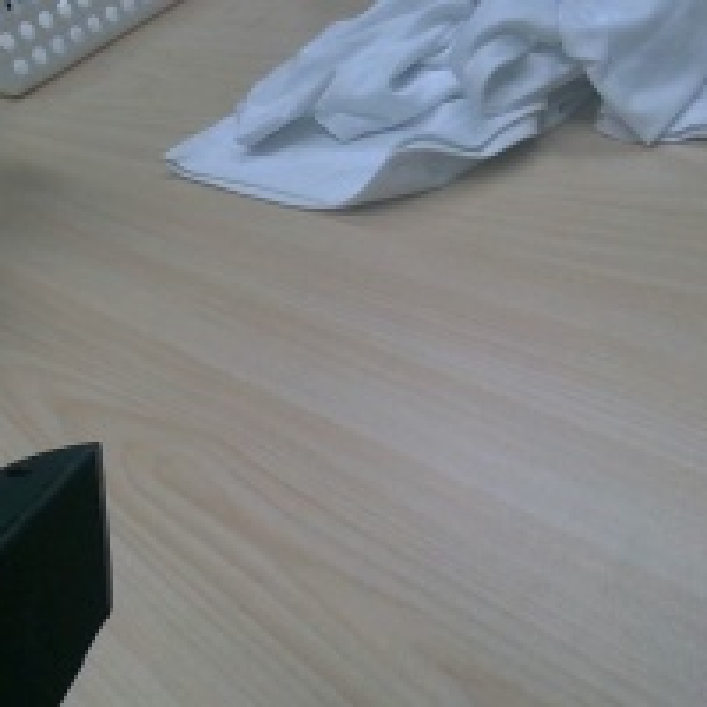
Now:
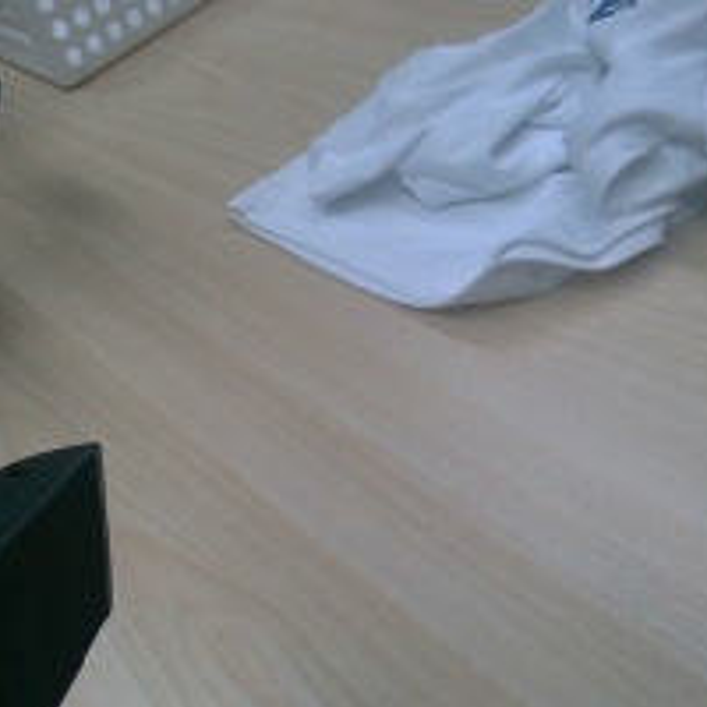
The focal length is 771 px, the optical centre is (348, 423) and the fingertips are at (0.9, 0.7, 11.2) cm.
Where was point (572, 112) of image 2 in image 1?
[456, 46]
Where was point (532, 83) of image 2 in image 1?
[422, 30]
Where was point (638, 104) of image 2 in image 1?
[503, 16]
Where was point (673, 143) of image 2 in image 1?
[537, 51]
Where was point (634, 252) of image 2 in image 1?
[512, 142]
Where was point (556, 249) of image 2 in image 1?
[446, 143]
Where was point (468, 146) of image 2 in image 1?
[369, 81]
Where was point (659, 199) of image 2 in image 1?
[530, 97]
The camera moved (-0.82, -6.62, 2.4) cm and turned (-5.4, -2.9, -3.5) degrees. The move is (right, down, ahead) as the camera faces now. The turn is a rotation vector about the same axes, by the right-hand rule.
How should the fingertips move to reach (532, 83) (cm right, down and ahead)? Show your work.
Match in image 1: (422, 30)
Lens distortion: small
Without the rotation = (422, 30) rotated by (5.4, 2.9, 3.5) degrees = (495, -63)
Shift in y = -63 - 83 = -146 px
Pixels from centre = -63 - 423 = -486 px
Depth = (focal length · move down - pixels from centre · move ahead) / shift = (771 · (-6.62) - (-486) · 2.4) / (-146) = (-5104.02 - (-1166.4)) / (-146) = -3937.62 / (-146) = 27.0 cm
Right of the camera = (x - centre x) · depth / focal length = (532 - 348) · 27.0 / 771 = 6.4 cm
Down from the camera = (y - centre y) · depth / focal length = (83 - 423) · 27.0 / 771 = -11.9 cm
From the fingertips = (right, down, depth) - fingertips = (6.4, -11.9, 27.0) - (0.9, 0.7, 11.2) = (5.5, -12.6, 15.8) cm
Between the fingers? no
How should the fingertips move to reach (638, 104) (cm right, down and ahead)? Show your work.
Match in image 1: (503, 16)
Lens distortion: small
Without the rotation = (503, 16) rotated by (5.4, 2.9, 3.5) degrees = (583, -76)
Shift in y = -76 - 104 = -180 px
Pixels from centre = -76 - 423 = -499 px
Depth = (focal length · move down - pixels from centre · move ahead) / shift = (771 · (-6.62) - (-499) · 2.4) / (-180) = (-5104.02 - (-1197.6)) / (-180) = -3906.42 / (-180) = 21.7 cm
Right of the camera = (x - centre x) · depth / focal length = (638 - 348) · 21.7 / 771 = 8.2 cm
Down from the camera = (y - centre y) · depth / focal length = (104 - 423) · 21.7 / 771 = -9.0 cm
From the fingertips = (right, down, depth) - fingertips = (8.2, -9.0, 21.7) - (0.9, 0.7, 11.2) = (7.3, -9.7, 10.5) cm
Between the fingers? no
